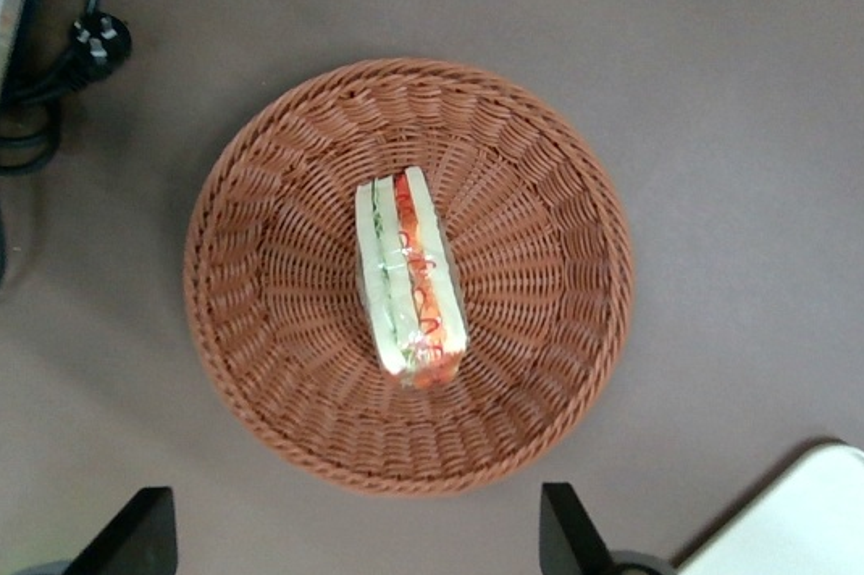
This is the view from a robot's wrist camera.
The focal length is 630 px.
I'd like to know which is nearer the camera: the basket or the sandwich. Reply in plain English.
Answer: The sandwich, I think.
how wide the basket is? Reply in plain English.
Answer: Best guess: 29.1 centimeters.
